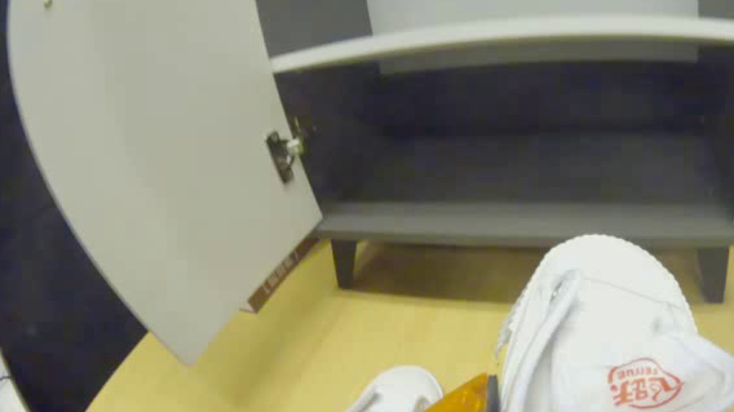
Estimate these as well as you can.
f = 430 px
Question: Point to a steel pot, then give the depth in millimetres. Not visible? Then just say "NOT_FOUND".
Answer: NOT_FOUND

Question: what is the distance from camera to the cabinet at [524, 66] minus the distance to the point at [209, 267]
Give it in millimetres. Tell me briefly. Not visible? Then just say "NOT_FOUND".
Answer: Close to 201 mm.

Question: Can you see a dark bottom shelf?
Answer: Yes

